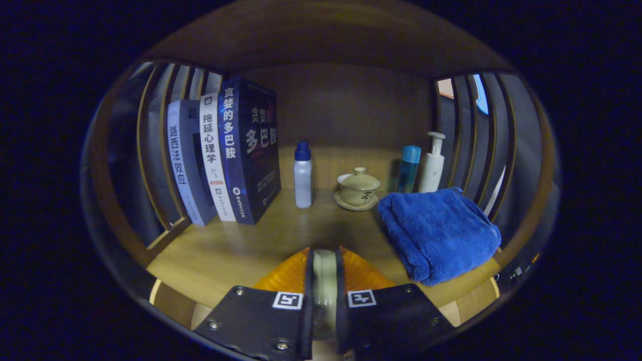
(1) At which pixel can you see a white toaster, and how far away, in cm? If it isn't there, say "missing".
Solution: missing
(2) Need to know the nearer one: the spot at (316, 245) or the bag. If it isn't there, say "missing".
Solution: missing
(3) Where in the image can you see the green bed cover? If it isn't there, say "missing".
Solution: missing
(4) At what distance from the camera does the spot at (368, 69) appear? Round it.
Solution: That's 28cm.
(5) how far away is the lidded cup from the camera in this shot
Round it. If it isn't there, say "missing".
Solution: I'd estimate 27cm.
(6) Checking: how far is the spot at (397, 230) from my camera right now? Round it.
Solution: It's roughly 19cm from the lens.
